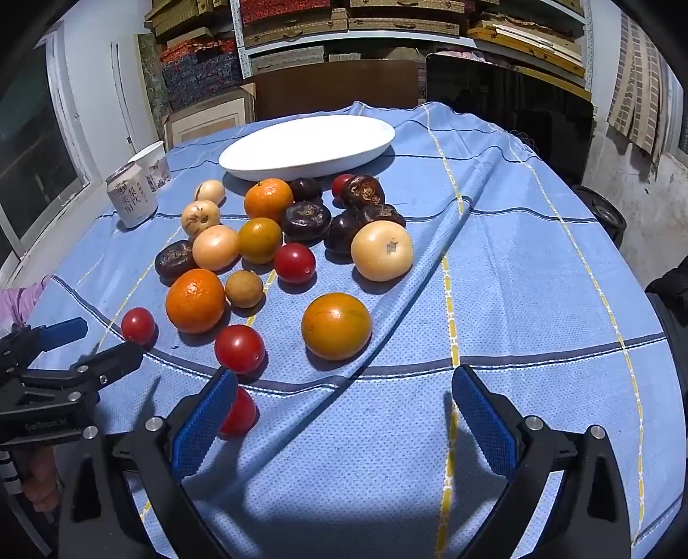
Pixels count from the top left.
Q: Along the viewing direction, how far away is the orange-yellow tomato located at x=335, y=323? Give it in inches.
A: 5.1 inches
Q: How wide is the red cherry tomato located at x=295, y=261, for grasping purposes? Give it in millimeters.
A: 29 millimeters
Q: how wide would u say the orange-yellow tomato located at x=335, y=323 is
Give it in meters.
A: 0.036 meters
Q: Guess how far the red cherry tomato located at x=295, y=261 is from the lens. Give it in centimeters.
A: 17.6 centimeters
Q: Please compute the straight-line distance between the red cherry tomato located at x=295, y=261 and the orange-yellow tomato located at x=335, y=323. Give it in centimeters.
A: 6.5 centimeters
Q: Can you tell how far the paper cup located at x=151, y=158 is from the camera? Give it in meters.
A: 0.305 meters
